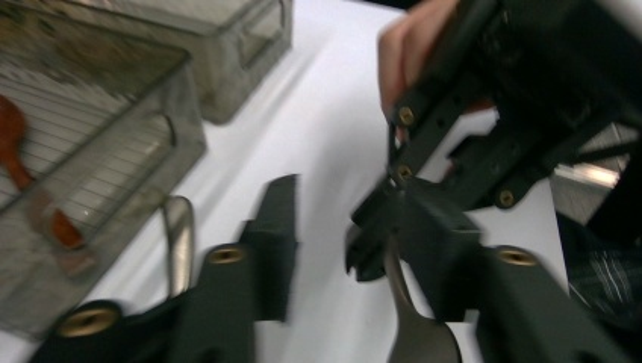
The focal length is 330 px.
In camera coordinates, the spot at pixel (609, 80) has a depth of 11 cm.
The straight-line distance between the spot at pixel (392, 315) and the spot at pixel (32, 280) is 17 cm.
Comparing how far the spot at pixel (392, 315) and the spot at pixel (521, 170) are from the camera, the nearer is the spot at pixel (521, 170).
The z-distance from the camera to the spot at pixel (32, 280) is 14 cm.
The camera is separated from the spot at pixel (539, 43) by 11 cm.
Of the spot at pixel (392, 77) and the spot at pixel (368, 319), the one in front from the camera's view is the spot at pixel (392, 77).
